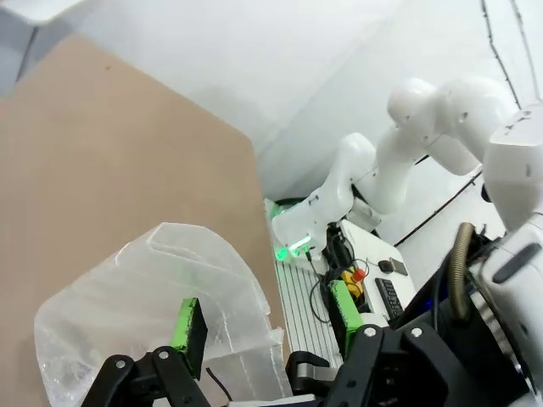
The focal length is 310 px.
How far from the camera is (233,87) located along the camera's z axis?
1332mm

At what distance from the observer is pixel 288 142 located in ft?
5.753

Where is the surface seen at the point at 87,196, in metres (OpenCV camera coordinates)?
(-0.256, -0.016, 0.379)

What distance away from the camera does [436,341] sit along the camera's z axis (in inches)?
3.36

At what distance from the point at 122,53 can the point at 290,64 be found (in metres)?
0.750

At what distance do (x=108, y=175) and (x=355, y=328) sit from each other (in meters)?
0.437

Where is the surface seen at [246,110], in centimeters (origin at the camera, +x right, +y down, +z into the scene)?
(-12.2, -48.4, 147.8)

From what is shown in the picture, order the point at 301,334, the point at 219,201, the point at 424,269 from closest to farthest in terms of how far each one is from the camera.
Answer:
the point at 219,201 < the point at 301,334 < the point at 424,269

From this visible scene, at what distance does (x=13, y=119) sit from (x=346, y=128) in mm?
1645

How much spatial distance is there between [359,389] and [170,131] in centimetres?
60.7

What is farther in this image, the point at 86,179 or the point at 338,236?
the point at 338,236

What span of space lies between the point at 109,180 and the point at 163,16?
0.935 meters

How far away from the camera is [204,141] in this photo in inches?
26.33

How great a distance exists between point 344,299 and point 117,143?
476 millimetres

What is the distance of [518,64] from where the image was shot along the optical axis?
1.361 m

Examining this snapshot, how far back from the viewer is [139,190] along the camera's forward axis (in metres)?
0.460

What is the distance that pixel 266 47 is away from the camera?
1.201 m

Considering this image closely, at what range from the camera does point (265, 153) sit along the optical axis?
1.804 metres

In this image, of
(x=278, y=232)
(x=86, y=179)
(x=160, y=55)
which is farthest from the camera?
(x=160, y=55)

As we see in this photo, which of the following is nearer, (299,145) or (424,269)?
(299,145)

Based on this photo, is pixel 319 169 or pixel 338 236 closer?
pixel 338 236

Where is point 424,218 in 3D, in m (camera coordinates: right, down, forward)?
(1.670, 0.114, 3.064)

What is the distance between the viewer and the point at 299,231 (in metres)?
0.940
